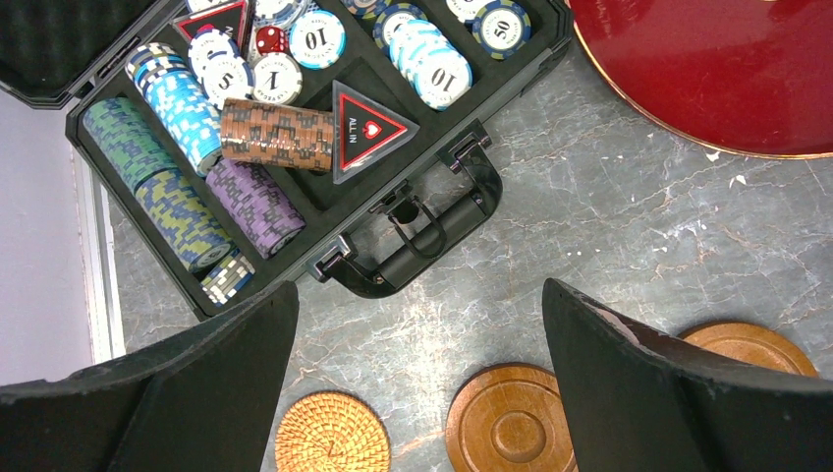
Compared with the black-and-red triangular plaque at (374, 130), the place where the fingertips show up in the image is lower.
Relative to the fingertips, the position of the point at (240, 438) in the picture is lower.
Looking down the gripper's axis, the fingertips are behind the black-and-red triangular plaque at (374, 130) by 16.0 centimetres.
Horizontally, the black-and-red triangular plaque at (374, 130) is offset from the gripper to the left.
